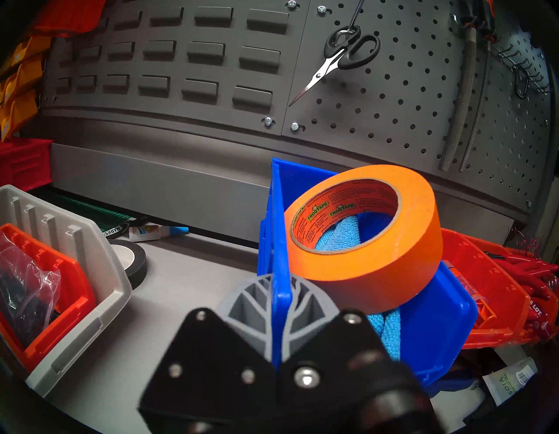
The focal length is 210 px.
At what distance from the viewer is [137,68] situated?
26.4 centimetres

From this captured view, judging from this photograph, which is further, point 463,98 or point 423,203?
point 463,98

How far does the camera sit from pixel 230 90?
0.873 feet

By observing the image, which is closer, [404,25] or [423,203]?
[423,203]

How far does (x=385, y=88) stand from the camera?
0.243 meters

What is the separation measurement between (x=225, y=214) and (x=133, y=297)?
0.163 m

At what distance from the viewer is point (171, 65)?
0.854 feet

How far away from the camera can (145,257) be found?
11.61 inches

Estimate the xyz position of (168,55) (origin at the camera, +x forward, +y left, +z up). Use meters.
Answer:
(0.255, 0.147, 0.220)

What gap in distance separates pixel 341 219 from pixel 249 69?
221 mm

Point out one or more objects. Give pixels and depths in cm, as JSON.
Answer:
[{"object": "orange tape roll", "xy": [393, 242], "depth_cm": 10.5}, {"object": "blue tool box", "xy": [439, 318], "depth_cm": 11.5}]

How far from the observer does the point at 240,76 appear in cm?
25.9

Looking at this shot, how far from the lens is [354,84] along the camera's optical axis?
247mm

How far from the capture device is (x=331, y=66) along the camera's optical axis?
0.221m

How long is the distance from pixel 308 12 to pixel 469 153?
284 mm

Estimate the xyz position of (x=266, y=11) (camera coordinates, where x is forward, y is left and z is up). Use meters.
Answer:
(0.225, 0.011, 0.255)

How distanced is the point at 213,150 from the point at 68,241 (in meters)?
0.210

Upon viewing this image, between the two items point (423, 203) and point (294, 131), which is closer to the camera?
point (423, 203)
